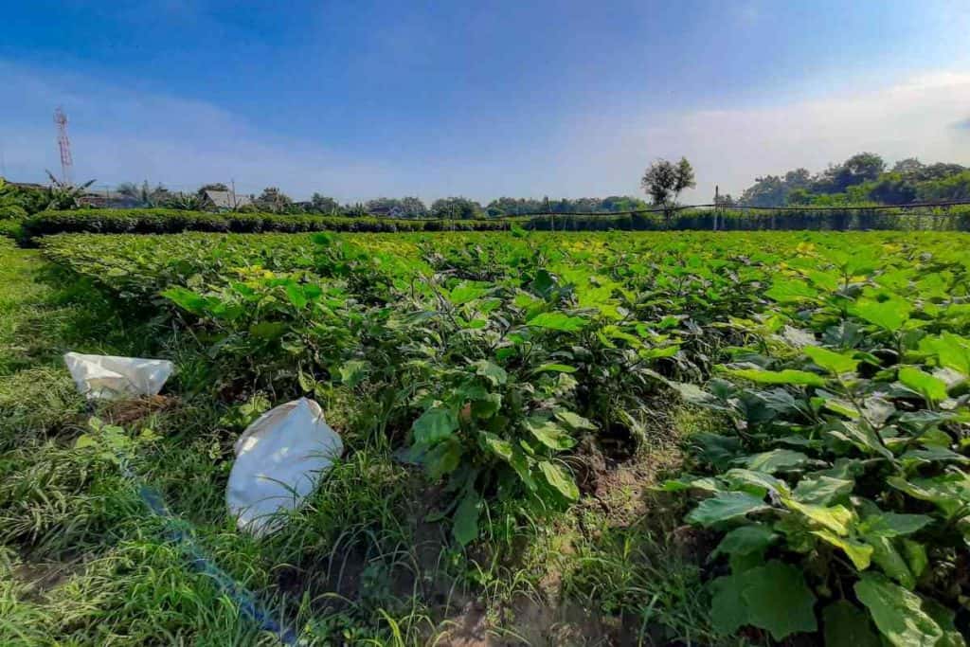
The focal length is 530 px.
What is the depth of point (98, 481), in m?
2.169
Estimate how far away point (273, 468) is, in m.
2.172
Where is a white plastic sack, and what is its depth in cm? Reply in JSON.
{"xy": [279, 463], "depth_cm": 217.9}
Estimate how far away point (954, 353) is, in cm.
174.3
